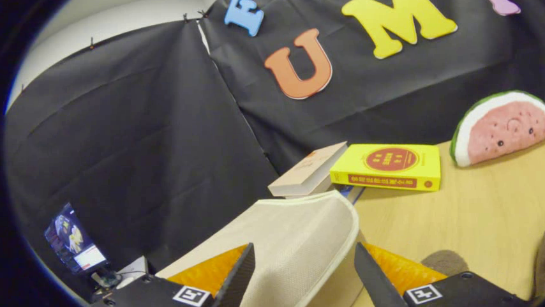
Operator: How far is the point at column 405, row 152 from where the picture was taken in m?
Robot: 0.429m
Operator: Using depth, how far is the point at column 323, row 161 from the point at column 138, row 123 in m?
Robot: 0.951m
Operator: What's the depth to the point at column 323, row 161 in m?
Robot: 0.558m
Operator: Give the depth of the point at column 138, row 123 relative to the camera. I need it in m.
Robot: 0.904m
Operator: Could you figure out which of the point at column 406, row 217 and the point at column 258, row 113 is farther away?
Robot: the point at column 258, row 113
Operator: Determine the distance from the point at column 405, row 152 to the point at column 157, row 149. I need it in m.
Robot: 1.051m
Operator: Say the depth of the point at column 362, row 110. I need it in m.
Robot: 0.721m
